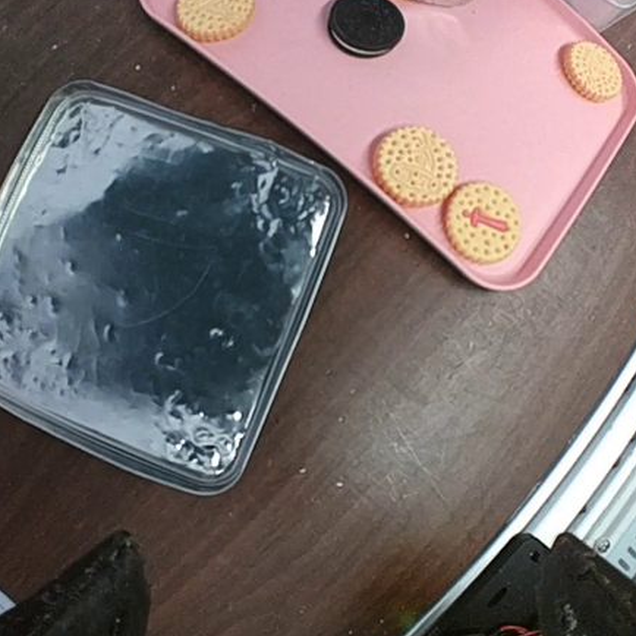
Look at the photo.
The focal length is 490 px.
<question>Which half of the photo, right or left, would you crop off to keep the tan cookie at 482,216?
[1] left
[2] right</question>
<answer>1</answer>
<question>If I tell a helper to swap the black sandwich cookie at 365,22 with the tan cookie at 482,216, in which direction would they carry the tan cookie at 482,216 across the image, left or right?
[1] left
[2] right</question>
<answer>1</answer>
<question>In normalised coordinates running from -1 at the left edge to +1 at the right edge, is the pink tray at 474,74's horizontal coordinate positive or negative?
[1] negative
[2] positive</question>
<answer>2</answer>
